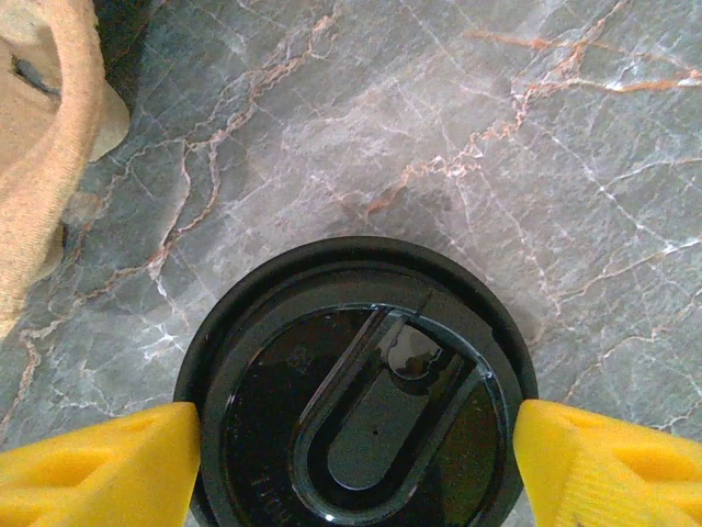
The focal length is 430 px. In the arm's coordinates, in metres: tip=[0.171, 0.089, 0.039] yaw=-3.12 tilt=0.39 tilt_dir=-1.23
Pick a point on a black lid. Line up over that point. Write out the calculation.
Black lid: pixel (357, 407)
Spot straight below the gripper: (359, 414)
Offset right in the picture: about 0.000 m
Offset up in the picture: about 0.001 m
Picture right, in the arm's axes = (cos(yaw), sin(yaw)) = (cos(-3.12), sin(-3.12)) = (-1.000, -0.022)
Picture up, in the arm's axes = (-sin(yaw), cos(yaw)) = (0.022, -1.000)
Move = offset right * picture right + offset up * picture up = 0.000 * (-1.000, -0.022) + 0.001 * (0.022, -1.000) = (0.000, -0.001) m
Target = tip + move = (0.171, 0.089) + (0.000, -0.001) = (0.171, 0.088) m
Length of the move = sqrt(0.000^2 + (-0.001)^2) = 0.001 m
Lined up already (within 0.02 m)? 0.001 < 0.02, so yes
